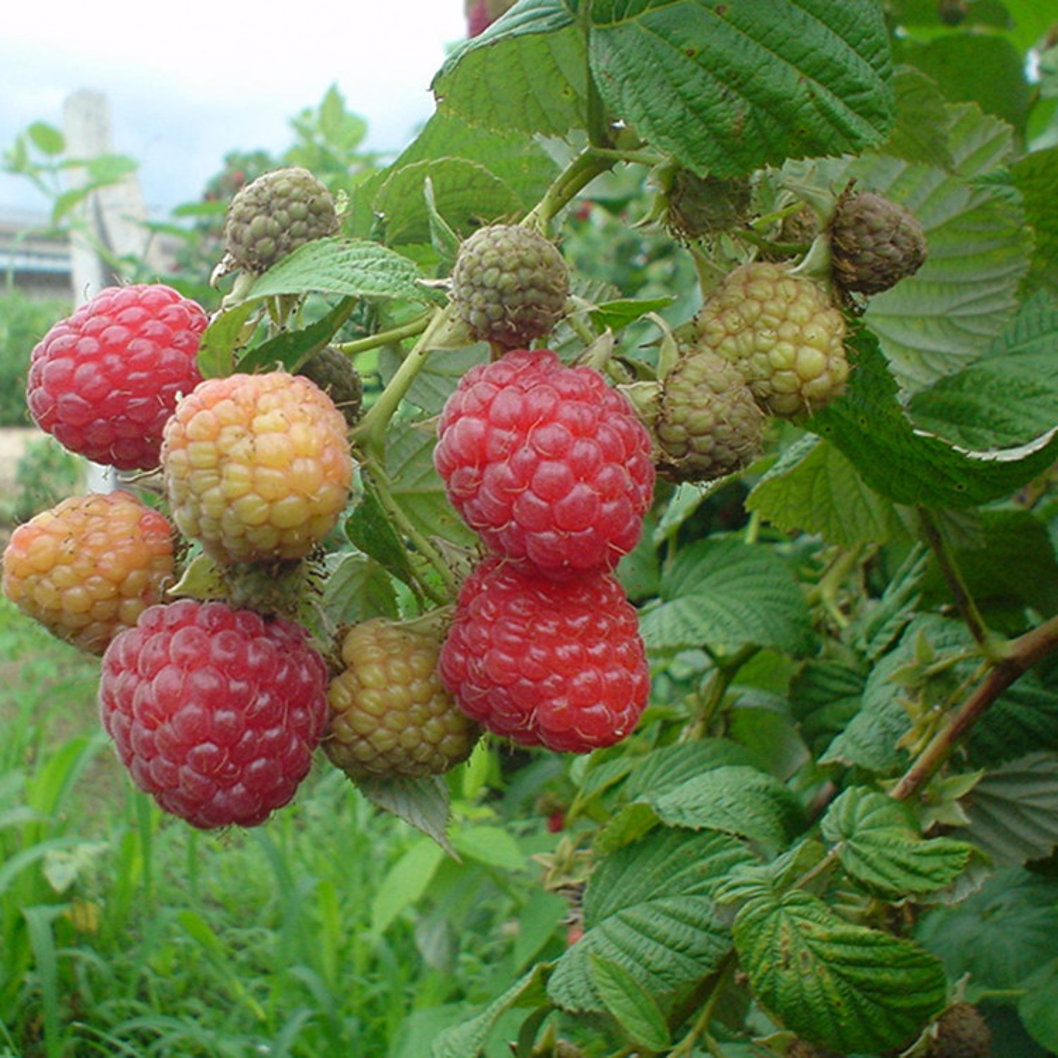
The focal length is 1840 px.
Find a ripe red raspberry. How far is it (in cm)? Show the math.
Position in the image: (215, 710)
Edge pixels: (127, 631), (294, 789)
Size in the image = √((294 − 127)² + (789 − 631)²) = 230 px
True size ≈ 2.1 cm
Depth = focal length × true size ÷ size in the image = 1840 × 2.1 ÷ 230 = 16.8 cm
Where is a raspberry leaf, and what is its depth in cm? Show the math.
Position in the image: (651, 916)
Edge pixels: (562, 1006), (730, 837)
Size in the image = √((730 − 562)² + (1006 − 837)²) = 238 px
True size ≈ 2.9 cm
Depth = focal length × true size ÷ size in the image = 1840 × 2.9 ÷ 238 = 22.4 cm
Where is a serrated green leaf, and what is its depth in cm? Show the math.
Position in the image: (954, 241)
Edge pixels: (940, 377), (948, 106)
Size in the image = √((948 − 940)² + (377 − 106)²) = 271 px
True size ≈ 3.5 cm
Depth = focal length × true size ÷ size in the image = 1840 × 3.5 ÷ 271 = 23.8 cm
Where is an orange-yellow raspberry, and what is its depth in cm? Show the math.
Position in the image: (257, 466)
Edge pixels: (247, 560), (265, 374)
Size in the image = √((265 − 247)² + (560 − 374)²) = 187 px
True size ≈ 1.6 cm
Depth = focal length × true size ÷ size in the image = 1840 × 1.6 ÷ 187 = 15.7 cm
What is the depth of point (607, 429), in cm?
16.4
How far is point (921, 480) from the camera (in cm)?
20.3
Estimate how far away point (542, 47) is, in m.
0.19
